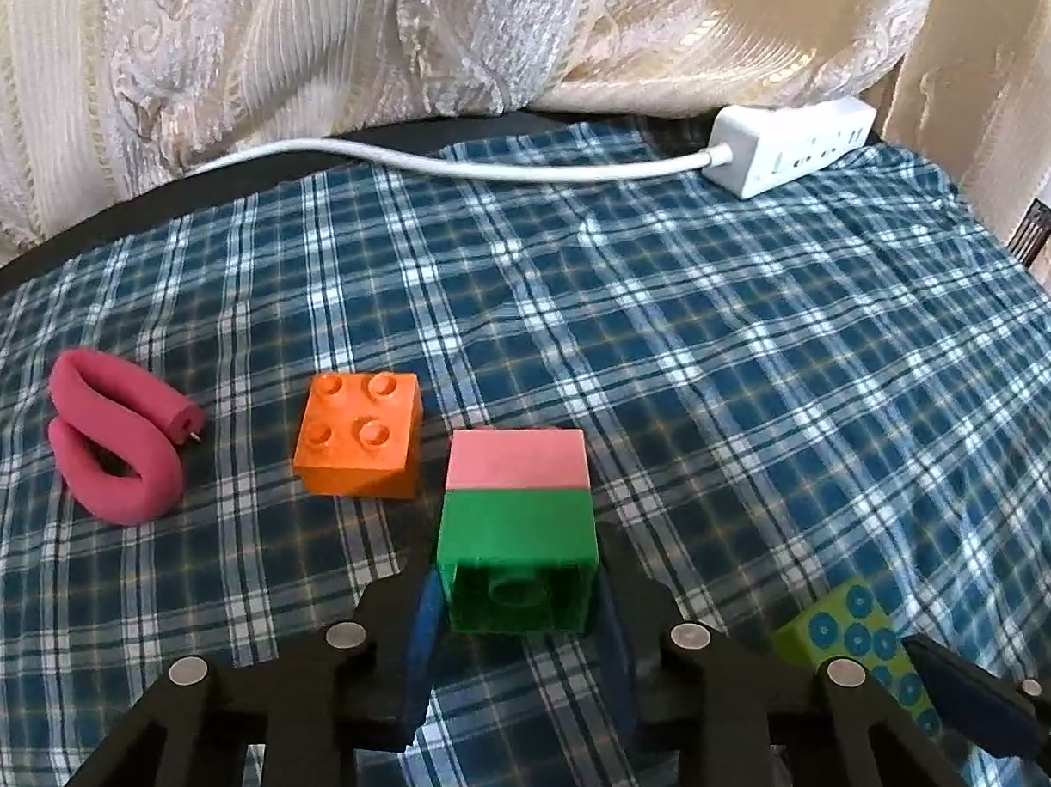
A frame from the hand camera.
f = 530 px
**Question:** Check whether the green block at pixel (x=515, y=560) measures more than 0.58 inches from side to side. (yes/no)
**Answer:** Yes

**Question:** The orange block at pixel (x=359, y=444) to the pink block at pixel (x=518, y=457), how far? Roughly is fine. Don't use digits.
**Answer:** Two inches

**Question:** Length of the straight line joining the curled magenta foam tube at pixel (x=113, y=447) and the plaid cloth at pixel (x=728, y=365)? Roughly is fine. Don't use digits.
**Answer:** Eight inches

